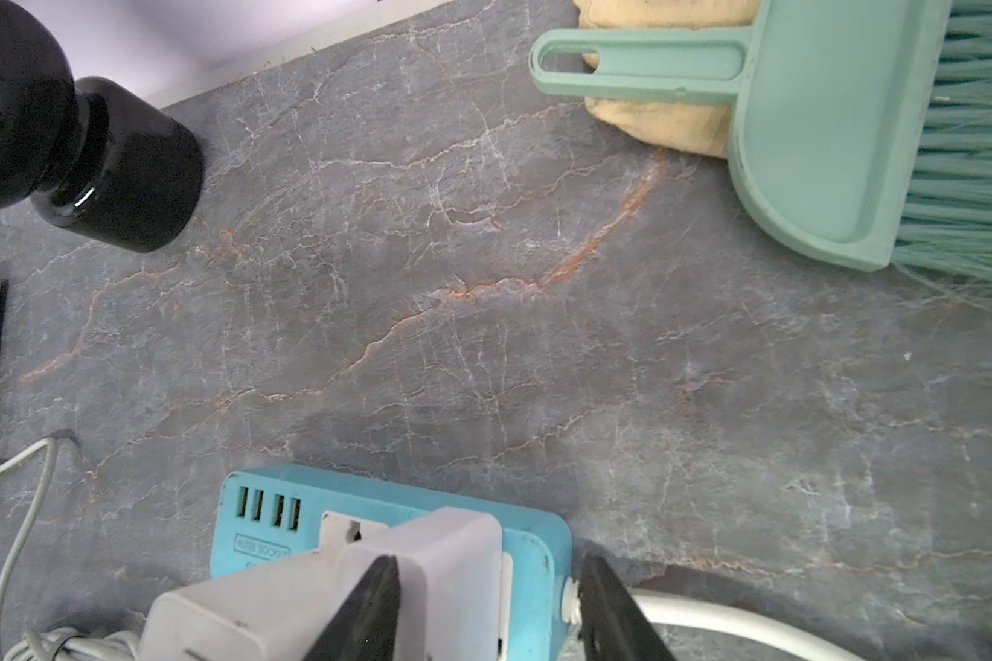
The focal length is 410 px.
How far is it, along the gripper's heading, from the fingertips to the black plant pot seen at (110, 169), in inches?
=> Around 7 inches.
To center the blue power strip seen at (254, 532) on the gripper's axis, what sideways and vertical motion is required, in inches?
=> 4 inches to the left / 2 inches down.
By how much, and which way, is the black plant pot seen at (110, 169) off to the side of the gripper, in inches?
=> 9 inches to the left.
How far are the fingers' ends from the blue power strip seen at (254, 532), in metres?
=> Around 0.13 metres.
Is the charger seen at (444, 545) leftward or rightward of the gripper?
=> Left.
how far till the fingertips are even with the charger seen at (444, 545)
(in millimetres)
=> Around 8 millimetres.
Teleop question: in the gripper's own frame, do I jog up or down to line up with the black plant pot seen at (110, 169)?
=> Up.
